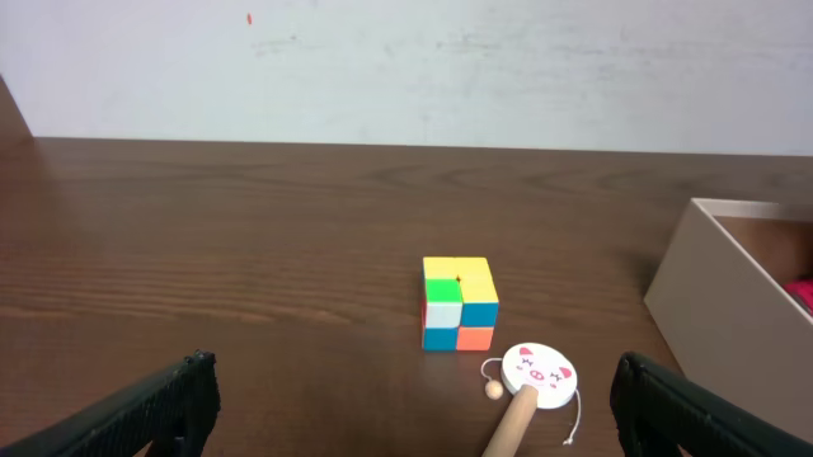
The sideways correction needed to align the end effector with the multicoloured cube @ 461,304 is 35 mm to the right.
Distance from the fingertips to the wooden stick @ 510,432: 181 mm.
The axial distance from the jaws to the multicoloured cube @ 461,304 is 157 mm.
